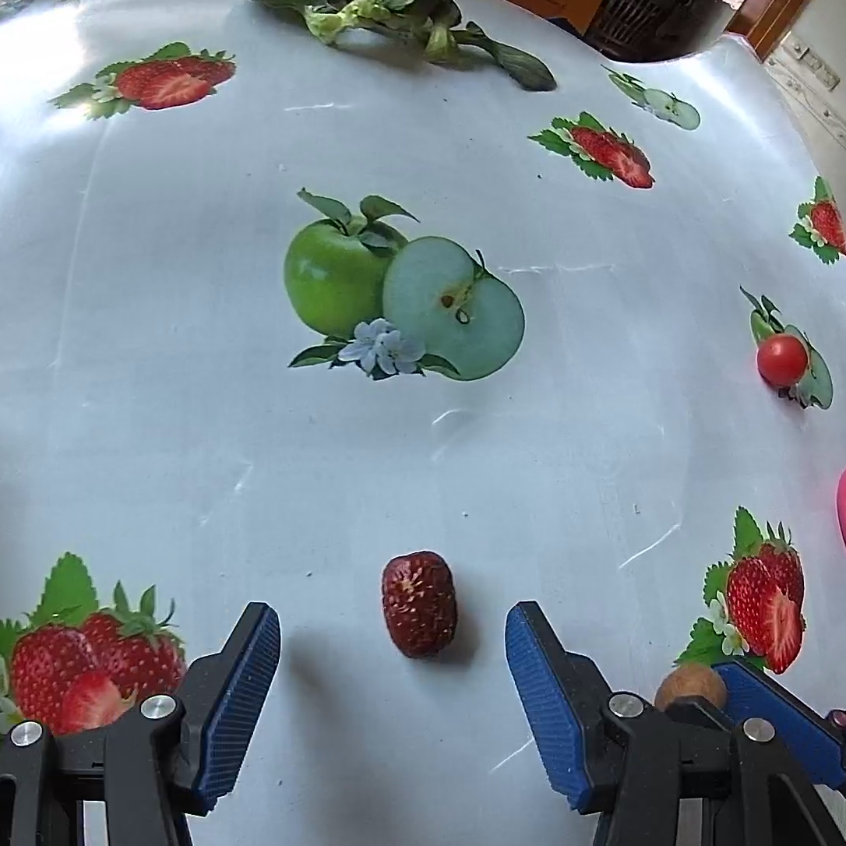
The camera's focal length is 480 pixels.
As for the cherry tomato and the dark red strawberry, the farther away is the cherry tomato.
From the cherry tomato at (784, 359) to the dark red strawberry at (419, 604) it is 229mm.
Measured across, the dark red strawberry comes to 20mm.
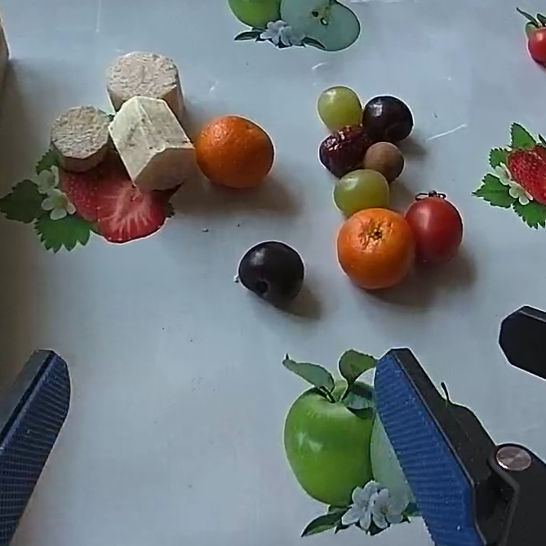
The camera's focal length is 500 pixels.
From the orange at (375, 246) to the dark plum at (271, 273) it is 46mm.
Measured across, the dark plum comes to 28mm.
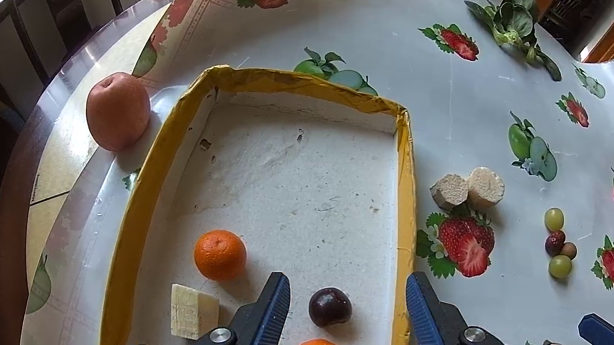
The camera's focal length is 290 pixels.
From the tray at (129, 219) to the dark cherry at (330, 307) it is 145mm.
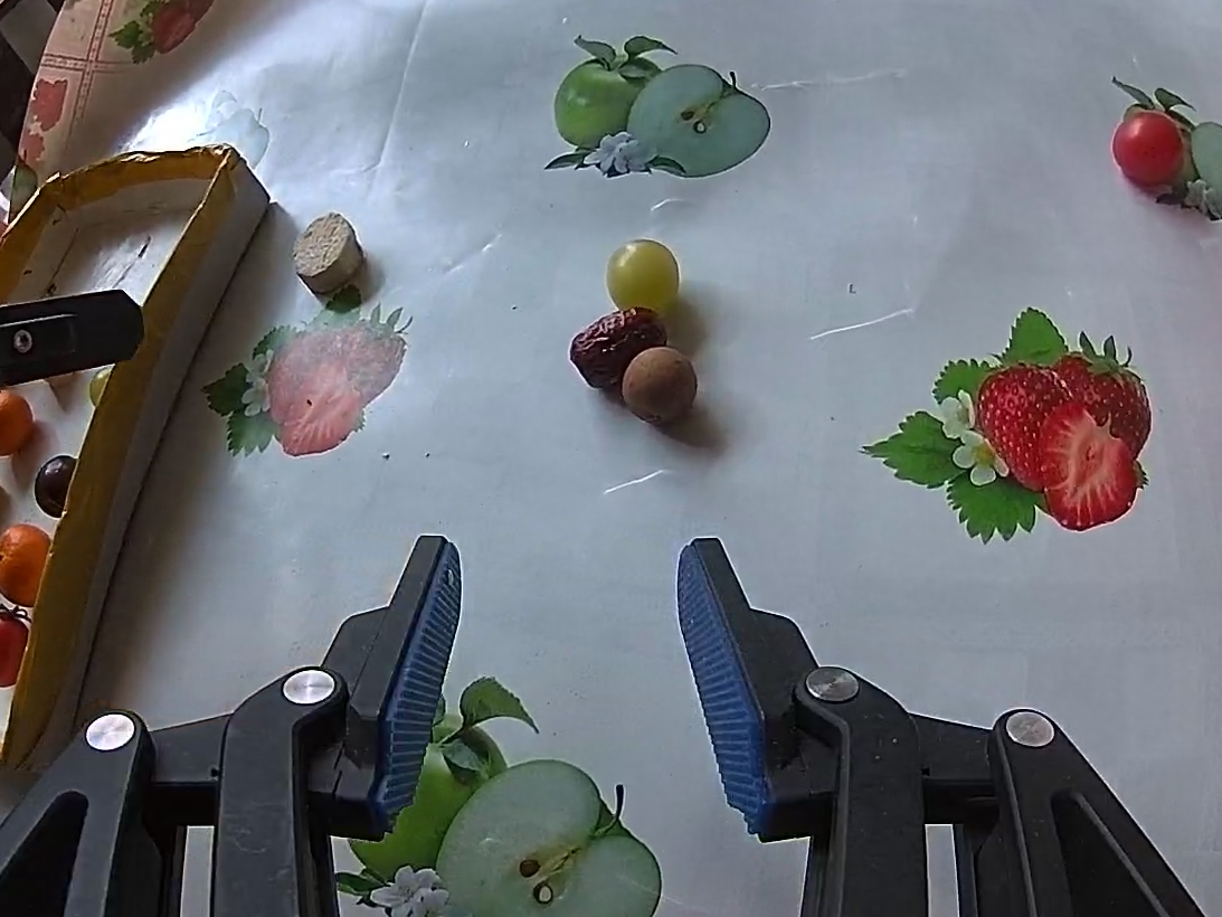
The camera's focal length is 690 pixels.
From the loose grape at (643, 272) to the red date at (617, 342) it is 27mm.
